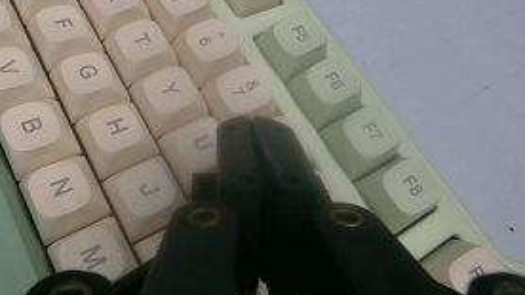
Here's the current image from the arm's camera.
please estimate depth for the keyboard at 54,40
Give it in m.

Approximately 0.119 m.

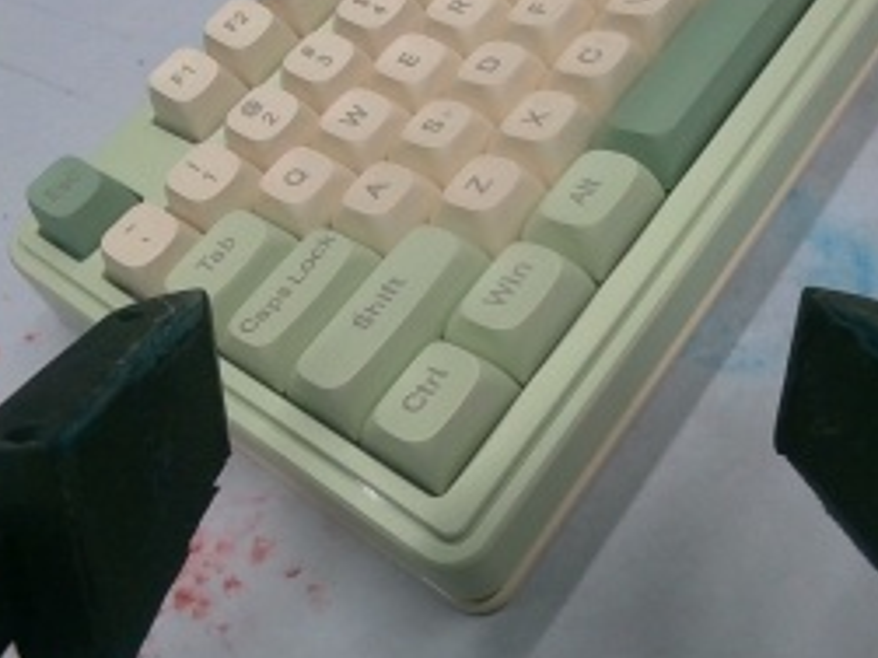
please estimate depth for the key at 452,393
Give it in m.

Approximately 0.121 m.

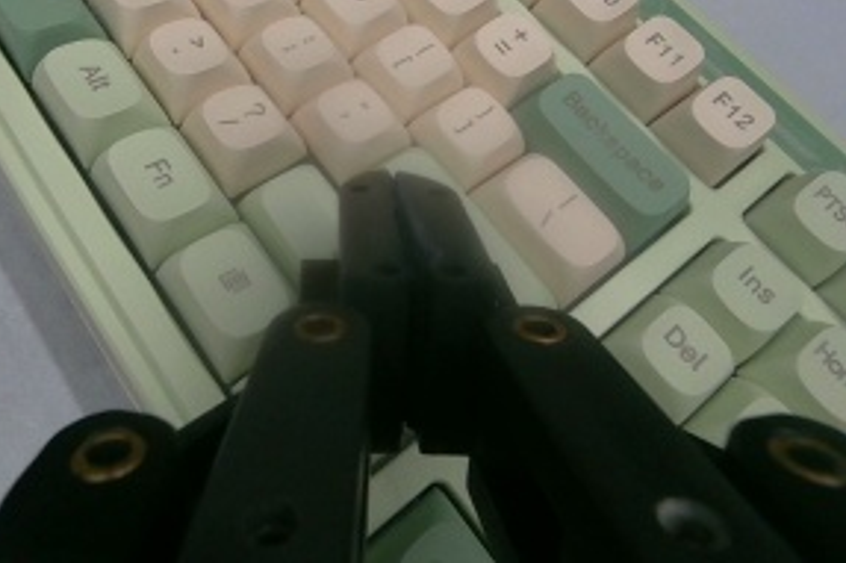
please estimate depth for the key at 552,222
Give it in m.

Approximately 0.116 m.

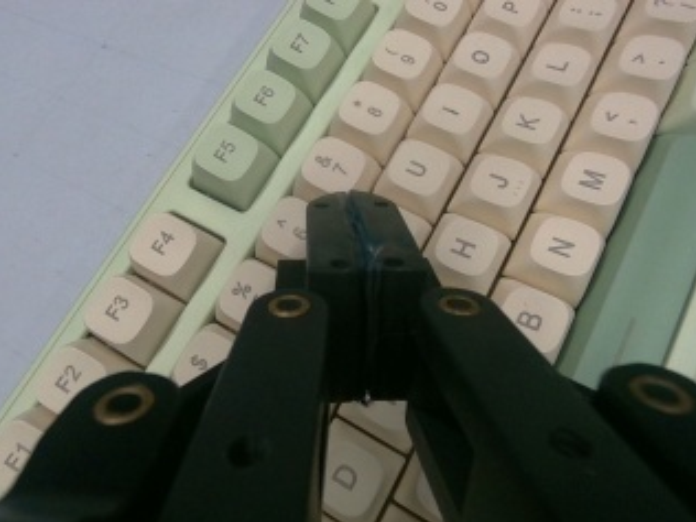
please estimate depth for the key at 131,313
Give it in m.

Approximately 0.113 m.

